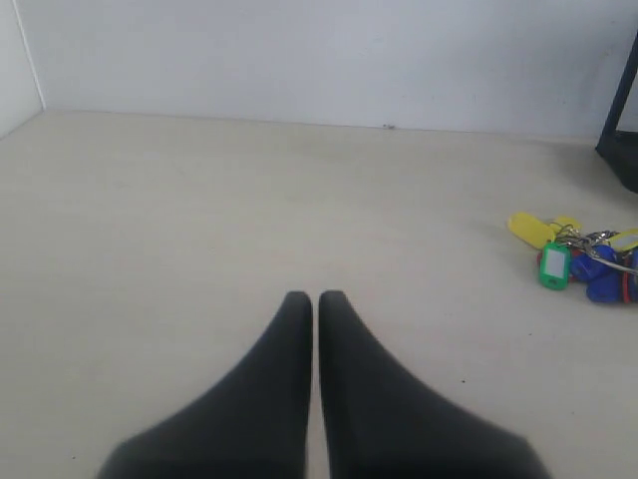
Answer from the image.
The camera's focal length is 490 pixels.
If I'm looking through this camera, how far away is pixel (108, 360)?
0.345 metres.
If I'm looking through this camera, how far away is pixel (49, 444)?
0.293 metres.
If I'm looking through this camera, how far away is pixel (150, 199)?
0.526 metres.
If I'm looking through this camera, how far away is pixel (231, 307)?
0.389 metres.
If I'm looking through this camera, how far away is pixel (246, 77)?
0.680 metres.
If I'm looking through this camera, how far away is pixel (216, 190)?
0.544 metres.
